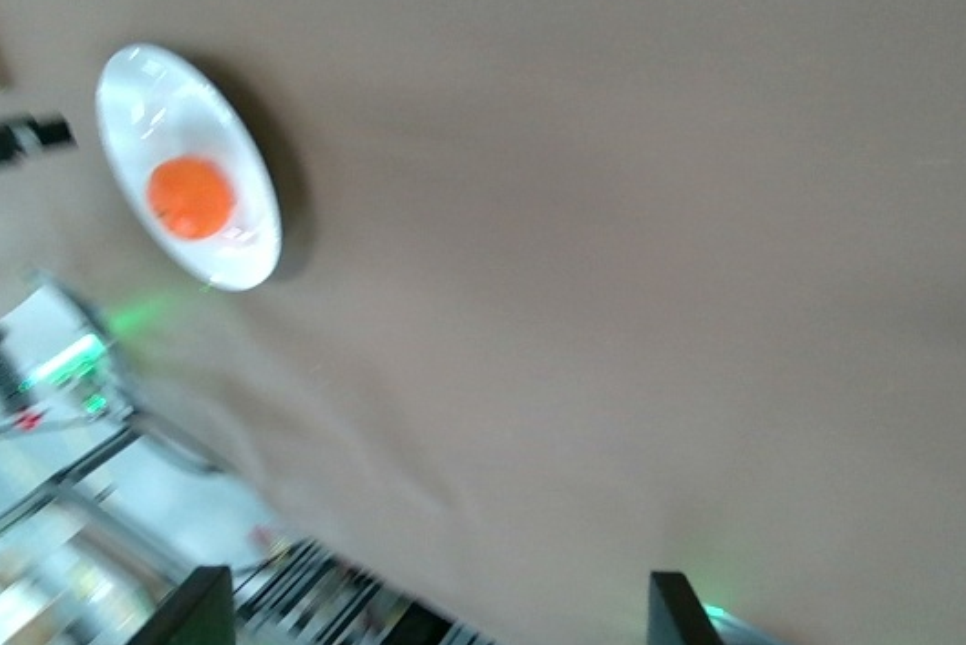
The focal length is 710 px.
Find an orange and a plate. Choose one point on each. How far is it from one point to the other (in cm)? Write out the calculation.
Orange: pixel (190, 194), depth: about 61.8 cm
Plate: pixel (163, 112), depth: about 63.6 cm
Difference across the image: about 8.5 cm
Depth difference = 63.6 - 61.8 = 1.8 cm
Straight-line distance = sqrt(difference across the image^2 + depth difference^2) = sqrt(8.5^2 + 1.8^2) = 8.7 cm
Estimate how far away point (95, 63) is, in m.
0.679
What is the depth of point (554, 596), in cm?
73.5
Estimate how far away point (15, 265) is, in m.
1.100
